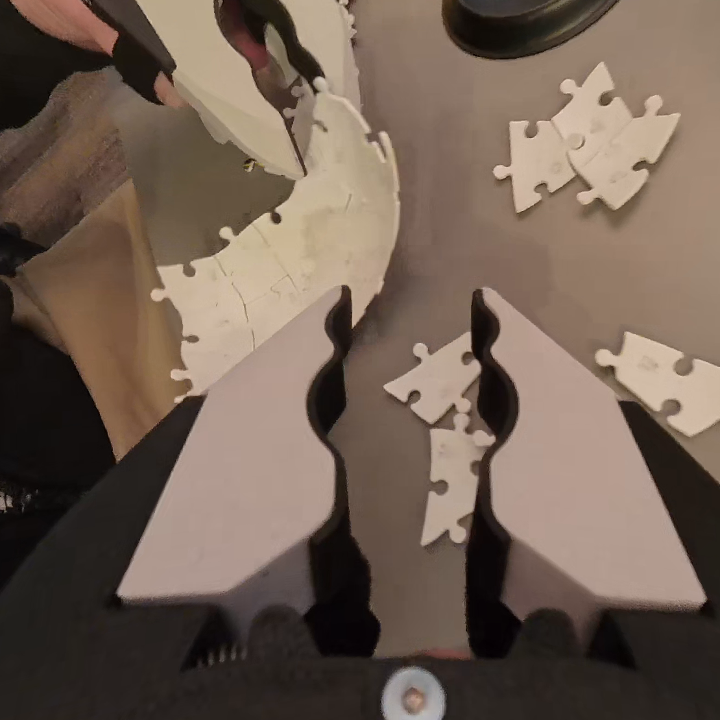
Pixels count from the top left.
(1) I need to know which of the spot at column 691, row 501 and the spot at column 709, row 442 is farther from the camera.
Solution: Of the spot at column 691, row 501 and the spot at column 709, row 442, the one with the larger depth is the spot at column 709, row 442.
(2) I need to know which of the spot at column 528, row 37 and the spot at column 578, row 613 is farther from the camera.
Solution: Of the spot at column 528, row 37 and the spot at column 578, row 613, the one with the larger depth is the spot at column 528, row 37.
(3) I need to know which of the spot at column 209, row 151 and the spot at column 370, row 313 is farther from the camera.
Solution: Of the spot at column 209, row 151 and the spot at column 370, row 313, the one with the larger depth is the spot at column 209, row 151.
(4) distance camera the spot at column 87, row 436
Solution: Relative to the camera, the spot at column 87, row 436 sits at a depth of 29.1 centimeters.
